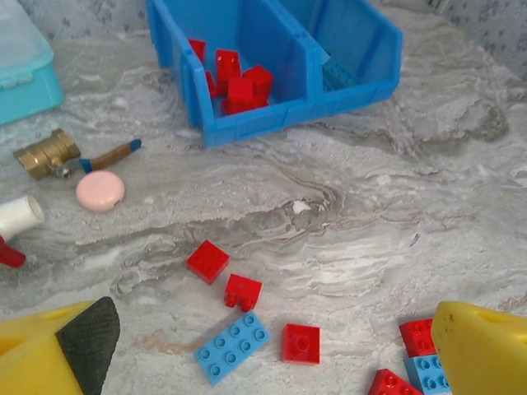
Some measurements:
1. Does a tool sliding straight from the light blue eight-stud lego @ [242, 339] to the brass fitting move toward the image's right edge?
no
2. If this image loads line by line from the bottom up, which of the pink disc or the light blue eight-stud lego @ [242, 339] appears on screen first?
the light blue eight-stud lego
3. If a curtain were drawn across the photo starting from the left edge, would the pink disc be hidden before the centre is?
yes
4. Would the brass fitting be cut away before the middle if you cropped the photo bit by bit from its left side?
yes
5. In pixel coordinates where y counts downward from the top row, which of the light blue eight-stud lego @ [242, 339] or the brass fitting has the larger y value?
the light blue eight-stud lego
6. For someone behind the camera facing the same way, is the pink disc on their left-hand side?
yes
